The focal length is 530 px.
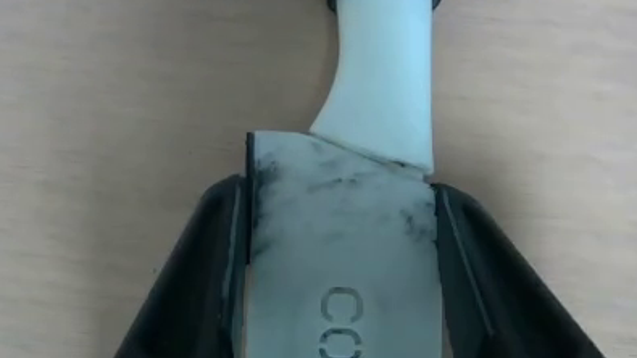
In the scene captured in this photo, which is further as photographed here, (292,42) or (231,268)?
(292,42)

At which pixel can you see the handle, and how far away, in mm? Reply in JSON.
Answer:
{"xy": [384, 57], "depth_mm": 139}

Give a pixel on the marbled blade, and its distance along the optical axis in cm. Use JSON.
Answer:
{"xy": [345, 297], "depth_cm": 11.9}

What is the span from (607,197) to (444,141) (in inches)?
1.92

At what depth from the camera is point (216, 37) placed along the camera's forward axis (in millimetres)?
156

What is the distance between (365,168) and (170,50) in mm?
69

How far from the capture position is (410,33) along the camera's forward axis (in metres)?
0.142

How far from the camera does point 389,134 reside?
0.134m

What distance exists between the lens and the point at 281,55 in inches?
6.11

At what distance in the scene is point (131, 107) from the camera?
5.82 inches

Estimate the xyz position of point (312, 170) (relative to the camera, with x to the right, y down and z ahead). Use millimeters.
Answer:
(-2, -2, 127)

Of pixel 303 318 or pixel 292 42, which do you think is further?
pixel 292 42

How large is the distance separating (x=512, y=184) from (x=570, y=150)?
0.021 m

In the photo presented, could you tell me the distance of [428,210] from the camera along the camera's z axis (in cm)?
12.6

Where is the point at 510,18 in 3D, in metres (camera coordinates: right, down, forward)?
(0.058, -0.048, 0.165)

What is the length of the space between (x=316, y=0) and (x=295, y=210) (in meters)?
0.070

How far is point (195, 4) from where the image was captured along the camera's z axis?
15.8 centimetres

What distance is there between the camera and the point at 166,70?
152 millimetres
